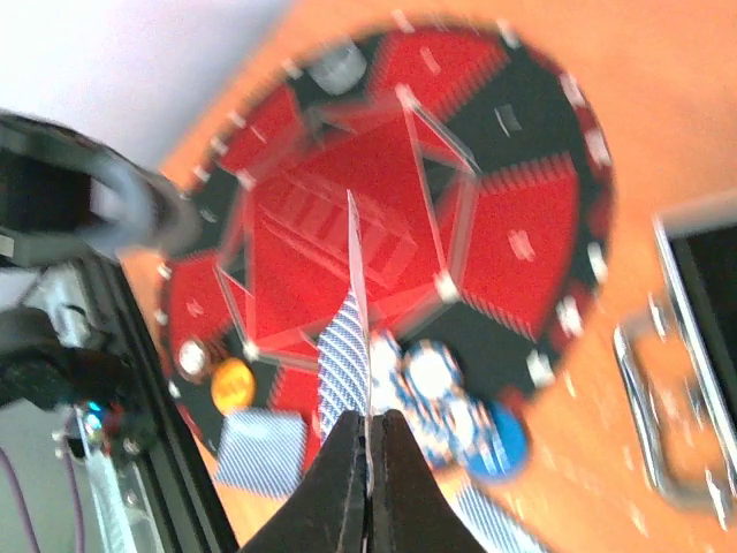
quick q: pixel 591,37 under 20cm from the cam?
no
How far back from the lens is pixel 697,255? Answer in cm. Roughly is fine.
26cm
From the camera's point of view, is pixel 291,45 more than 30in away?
no
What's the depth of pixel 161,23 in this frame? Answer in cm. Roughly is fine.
59cm
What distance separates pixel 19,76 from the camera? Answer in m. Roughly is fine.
0.54m
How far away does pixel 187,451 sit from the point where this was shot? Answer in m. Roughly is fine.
0.44m
